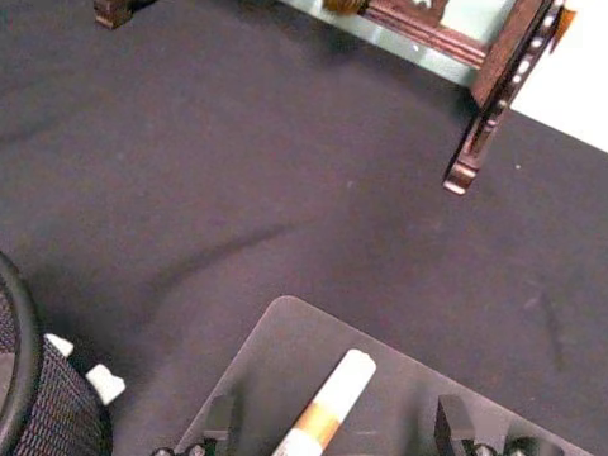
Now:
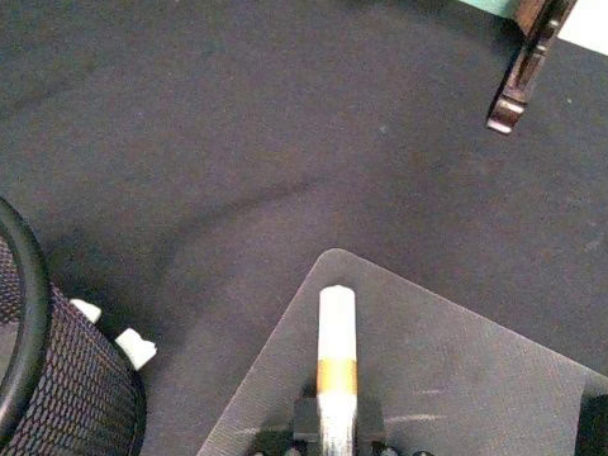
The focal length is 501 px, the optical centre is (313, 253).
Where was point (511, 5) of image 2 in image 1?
[469, 77]
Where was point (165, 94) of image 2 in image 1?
[146, 139]
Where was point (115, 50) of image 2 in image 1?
[101, 93]
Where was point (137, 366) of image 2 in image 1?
[105, 401]
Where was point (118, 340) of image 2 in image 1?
[88, 375]
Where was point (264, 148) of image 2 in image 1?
[236, 197]
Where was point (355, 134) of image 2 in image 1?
[322, 188]
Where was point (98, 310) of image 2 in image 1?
[70, 346]
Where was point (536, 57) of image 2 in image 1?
[487, 130]
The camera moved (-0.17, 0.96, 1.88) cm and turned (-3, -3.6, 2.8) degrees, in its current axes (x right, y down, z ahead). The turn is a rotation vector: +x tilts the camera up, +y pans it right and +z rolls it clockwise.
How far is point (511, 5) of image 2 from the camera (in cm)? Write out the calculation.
In image 1: (469, 77)
Lens distortion: small
With the camera's turn undone = (469, 77) rotated by (3, 3.6, -2.8) degrees = (498, 34)
Disparity in y = 34 - 5 = 29 px
Pixels from centre = 34 - 253 = -219 px
Depth = (focal length * move down - pixels from centre * move ahead) / disparity = (501 * 0.96 - (-219) * 1.88) / 29 = (480.96 - (-411.72)) / 29 = 892.68 / 29 = 30.8 cm
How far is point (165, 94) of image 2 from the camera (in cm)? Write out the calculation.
In image 1: (146, 139)
Lens distortion: small
With the camera's turn undone = (146, 139) rotated by (3, 3.6, -2.8) degrees = (172, 121)
Disparity in y = 121 - 94 = 27 px
Pixels from centre = 121 - 253 = -132 px
Depth = (focal length * move down - pixels from centre * move ahead) / disparity = (501 * 0.96 - (-132) * 1.88) / 27 = (480.96 - (-248.16)) / 27 = 729.12 / 27 = 27.0 cm
